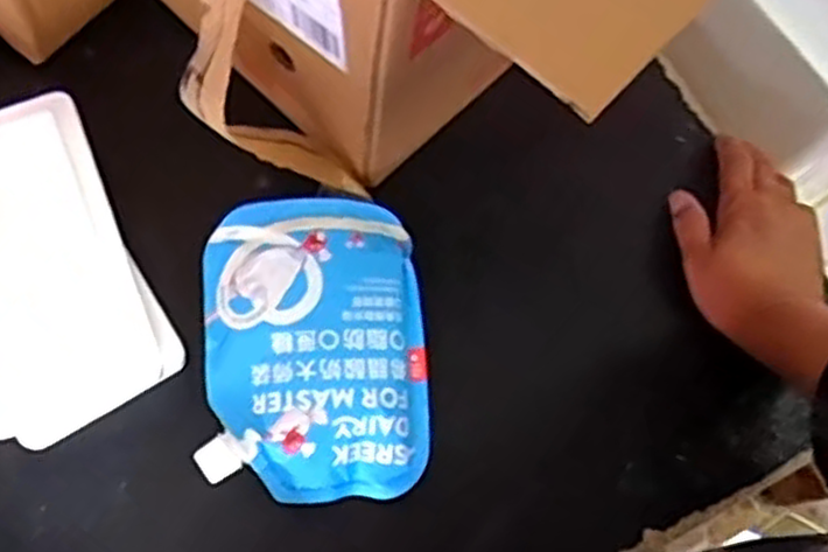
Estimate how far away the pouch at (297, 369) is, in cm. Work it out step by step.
Edges: (311, 197), (311, 506)
Actual size: about 21.1 cm
Apparent size = 506 - 197 = 309 px
Focal length: about 860 px
Depth = focal length * actual size / apparent size = 860 * 21.1 / 309 = 58.7 cm
